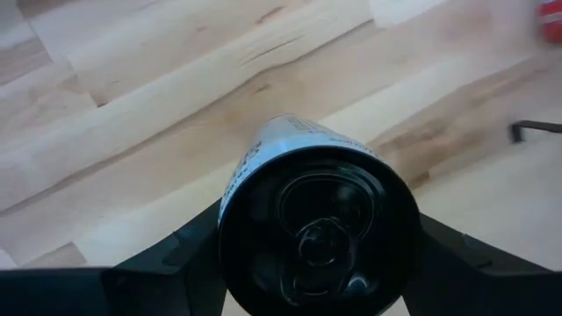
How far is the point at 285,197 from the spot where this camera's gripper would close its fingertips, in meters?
0.032

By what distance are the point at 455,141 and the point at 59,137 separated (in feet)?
1.135

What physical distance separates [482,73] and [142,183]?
319 mm

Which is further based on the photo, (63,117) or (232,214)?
(63,117)

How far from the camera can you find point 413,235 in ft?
0.264

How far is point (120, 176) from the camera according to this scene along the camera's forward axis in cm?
24.3

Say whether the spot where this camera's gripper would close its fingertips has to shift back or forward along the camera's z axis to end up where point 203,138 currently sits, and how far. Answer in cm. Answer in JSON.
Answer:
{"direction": "forward", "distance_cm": 13.5}

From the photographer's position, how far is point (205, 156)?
0.249m

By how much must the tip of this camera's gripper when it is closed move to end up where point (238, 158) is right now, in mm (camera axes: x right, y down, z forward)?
(-50, -21, 142)

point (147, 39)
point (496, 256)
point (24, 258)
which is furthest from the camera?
point (24, 258)

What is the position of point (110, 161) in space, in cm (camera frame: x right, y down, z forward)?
(-14.7, 0.0, 23.9)

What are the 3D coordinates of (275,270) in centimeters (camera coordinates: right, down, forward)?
(-0.2, 3.2, 8.4)

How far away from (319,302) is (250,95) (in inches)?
7.43

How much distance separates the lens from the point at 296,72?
0.793 feet

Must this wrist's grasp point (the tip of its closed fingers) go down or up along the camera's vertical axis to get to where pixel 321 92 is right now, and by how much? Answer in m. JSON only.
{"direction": "up", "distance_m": 0.078}

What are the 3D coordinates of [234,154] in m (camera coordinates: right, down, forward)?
(-0.043, -0.006, 0.251)

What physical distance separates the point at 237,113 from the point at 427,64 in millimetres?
173

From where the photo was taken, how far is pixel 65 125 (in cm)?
22.7

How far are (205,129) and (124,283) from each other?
0.214 meters

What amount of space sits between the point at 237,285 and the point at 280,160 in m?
0.038

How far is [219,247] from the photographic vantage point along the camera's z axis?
76 mm

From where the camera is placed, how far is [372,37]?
0.783 ft

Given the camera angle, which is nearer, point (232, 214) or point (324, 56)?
point (232, 214)

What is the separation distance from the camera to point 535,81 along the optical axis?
26.1cm

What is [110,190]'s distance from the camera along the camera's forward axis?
24.4cm

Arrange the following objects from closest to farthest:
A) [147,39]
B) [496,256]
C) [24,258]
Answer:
[496,256] < [147,39] < [24,258]

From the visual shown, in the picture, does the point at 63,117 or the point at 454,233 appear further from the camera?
the point at 63,117
